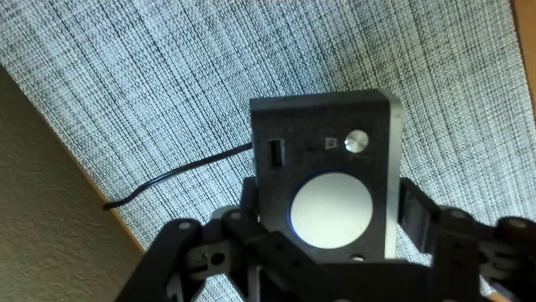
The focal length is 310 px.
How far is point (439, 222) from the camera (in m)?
0.116
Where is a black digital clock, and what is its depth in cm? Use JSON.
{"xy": [320, 159], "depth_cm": 13.8}
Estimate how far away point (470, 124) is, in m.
0.236
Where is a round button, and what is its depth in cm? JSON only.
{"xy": [331, 212], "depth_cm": 14.3}
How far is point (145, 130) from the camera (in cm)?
22.2
